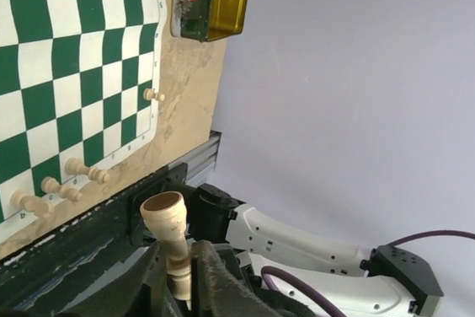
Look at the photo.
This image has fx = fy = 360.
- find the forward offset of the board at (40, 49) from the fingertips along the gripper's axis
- 20.6 centimetres forward.
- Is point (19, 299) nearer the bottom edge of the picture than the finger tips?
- Yes.
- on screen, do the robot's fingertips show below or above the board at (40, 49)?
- Below.
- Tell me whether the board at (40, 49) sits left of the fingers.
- Yes
